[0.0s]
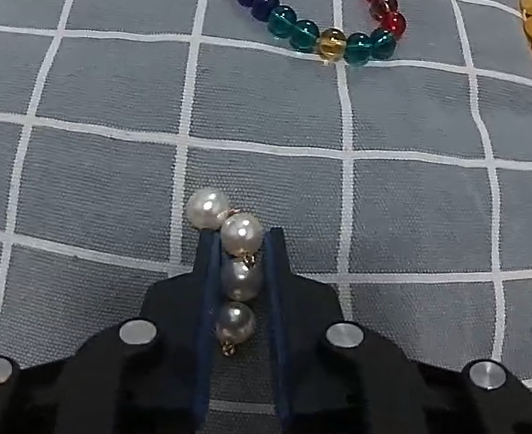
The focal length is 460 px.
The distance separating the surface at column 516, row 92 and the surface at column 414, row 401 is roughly thirteen centimetres.
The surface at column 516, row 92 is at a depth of fifteen centimetres.
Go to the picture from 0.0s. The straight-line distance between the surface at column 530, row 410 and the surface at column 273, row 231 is eight centimetres.
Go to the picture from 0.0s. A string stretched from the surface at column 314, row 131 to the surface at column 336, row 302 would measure six centimetres.
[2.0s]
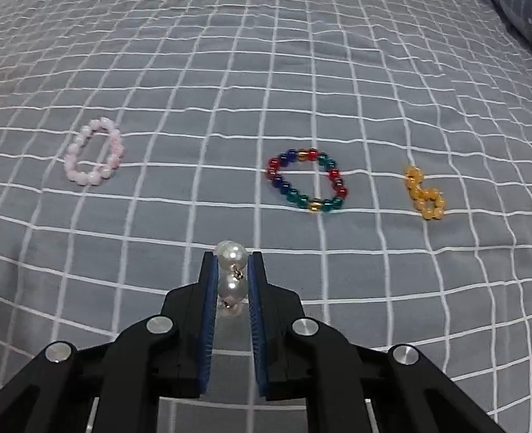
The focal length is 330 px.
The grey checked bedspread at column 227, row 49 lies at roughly thirty-seven centimetres from the camera.
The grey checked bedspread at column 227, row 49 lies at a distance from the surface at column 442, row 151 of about twenty-eight centimetres.
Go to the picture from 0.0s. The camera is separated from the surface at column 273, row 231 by twelve centimetres.
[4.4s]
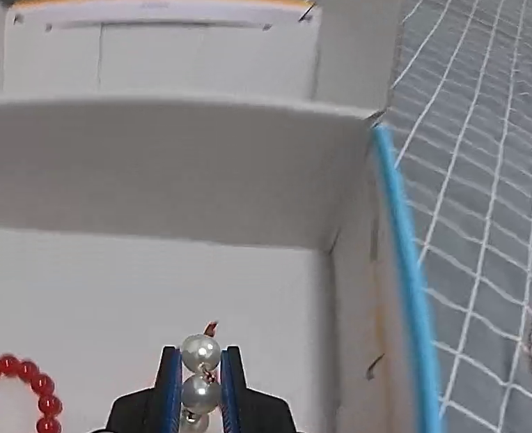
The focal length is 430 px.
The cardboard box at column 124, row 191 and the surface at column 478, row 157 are thirty-six centimetres apart.
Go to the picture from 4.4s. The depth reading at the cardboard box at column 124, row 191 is twenty-six centimetres.
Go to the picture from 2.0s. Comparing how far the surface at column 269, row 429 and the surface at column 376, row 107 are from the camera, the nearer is the surface at column 269, row 429.
